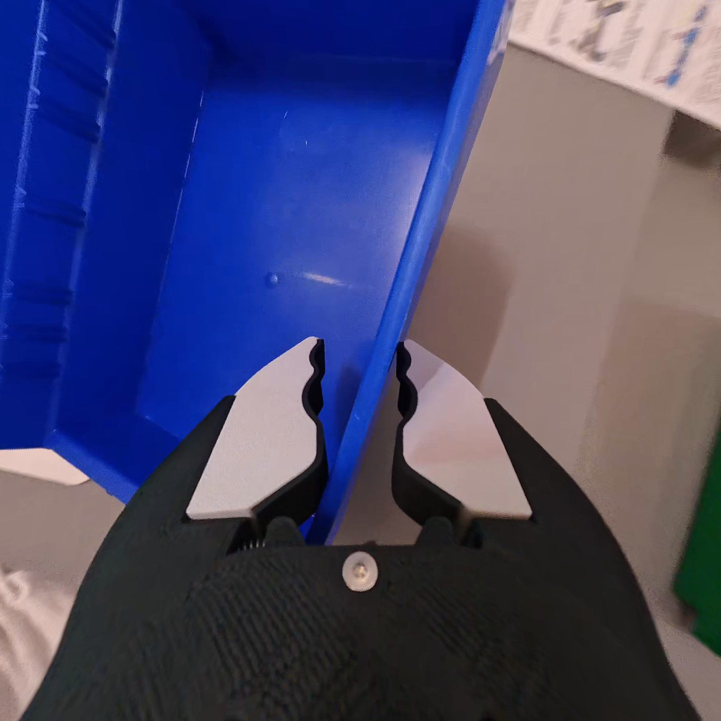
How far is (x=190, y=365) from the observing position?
0.208 metres

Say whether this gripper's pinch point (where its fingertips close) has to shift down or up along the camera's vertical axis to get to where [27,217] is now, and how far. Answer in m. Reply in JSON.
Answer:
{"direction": "up", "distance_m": 0.062}

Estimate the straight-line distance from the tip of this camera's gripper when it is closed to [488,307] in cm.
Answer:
16.4

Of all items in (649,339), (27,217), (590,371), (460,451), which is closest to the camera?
(460,451)

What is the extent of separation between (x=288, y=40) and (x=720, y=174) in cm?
41.2

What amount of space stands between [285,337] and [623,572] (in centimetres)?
16.8

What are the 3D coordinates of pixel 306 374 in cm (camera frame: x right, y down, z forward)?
(-1.8, 0.5, 10.3)

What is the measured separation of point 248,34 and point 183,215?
4.29 inches

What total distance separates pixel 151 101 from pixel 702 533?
0.535m

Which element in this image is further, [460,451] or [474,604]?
[460,451]

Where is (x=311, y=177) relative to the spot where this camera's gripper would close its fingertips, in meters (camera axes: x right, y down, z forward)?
(-0.029, -0.099, 0.031)

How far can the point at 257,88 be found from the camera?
184mm

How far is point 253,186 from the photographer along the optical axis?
187 mm

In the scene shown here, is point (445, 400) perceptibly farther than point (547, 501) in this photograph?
Yes

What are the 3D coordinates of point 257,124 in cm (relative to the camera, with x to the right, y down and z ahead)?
(-6.3, -14.4, 18.4)

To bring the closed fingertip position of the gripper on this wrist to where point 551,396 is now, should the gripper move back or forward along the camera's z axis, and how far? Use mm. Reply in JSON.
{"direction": "forward", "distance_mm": 111}

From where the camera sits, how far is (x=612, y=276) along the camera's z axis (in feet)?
0.844

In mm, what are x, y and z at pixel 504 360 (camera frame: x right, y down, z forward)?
(123, 0, 258)

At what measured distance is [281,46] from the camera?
0.173m

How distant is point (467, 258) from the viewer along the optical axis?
0.263 m

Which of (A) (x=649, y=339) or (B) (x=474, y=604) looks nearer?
(B) (x=474, y=604)

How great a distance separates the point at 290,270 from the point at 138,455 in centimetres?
14.7

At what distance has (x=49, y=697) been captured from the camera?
41 millimetres

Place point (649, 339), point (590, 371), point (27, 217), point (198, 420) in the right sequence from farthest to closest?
point (649, 339) → point (590, 371) → point (198, 420) → point (27, 217)

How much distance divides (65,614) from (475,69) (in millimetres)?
531

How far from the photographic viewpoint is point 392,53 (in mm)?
155

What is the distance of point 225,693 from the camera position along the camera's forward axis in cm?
3.8
